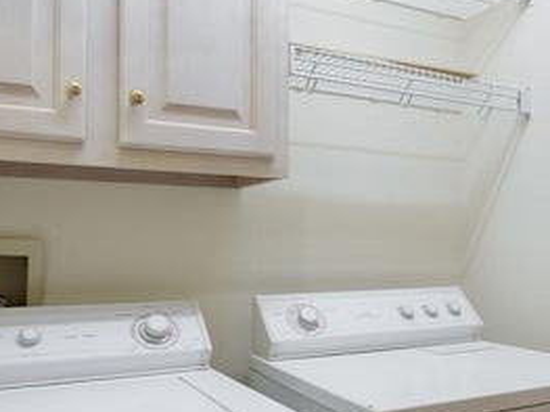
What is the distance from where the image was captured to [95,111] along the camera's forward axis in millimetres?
1392

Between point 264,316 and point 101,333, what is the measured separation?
48 cm

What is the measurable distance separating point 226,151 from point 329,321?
0.66 meters

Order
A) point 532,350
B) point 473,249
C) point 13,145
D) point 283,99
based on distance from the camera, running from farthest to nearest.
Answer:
point 473,249
point 532,350
point 283,99
point 13,145

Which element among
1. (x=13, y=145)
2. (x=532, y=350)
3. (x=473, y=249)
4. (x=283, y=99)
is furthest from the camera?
(x=473, y=249)

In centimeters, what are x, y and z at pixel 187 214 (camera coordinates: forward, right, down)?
(189, -28, 3)

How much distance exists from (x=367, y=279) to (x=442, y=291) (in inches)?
11.4

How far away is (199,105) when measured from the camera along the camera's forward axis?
1.49 metres

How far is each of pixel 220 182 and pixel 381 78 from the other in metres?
0.67

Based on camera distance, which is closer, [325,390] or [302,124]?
[325,390]

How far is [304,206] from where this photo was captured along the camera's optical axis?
207 centimetres

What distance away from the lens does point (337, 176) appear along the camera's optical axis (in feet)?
7.00

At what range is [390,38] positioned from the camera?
226 centimetres

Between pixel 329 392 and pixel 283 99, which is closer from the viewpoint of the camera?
pixel 329 392

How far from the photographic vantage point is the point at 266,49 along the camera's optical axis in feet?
5.19

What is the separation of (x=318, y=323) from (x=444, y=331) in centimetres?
49

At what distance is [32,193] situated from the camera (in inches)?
66.9

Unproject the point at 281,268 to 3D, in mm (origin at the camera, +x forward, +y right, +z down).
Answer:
(2013, 30, 230)

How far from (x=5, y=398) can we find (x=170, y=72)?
0.86 metres

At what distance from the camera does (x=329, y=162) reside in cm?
212

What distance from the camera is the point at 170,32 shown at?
57.8 inches

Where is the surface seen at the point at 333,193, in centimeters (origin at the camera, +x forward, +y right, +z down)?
(212, 23, -4)
